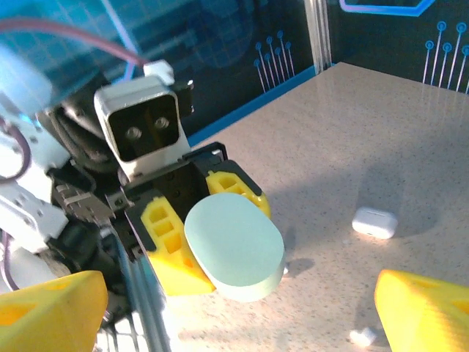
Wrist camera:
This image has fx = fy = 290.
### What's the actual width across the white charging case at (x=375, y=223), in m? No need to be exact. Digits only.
0.04

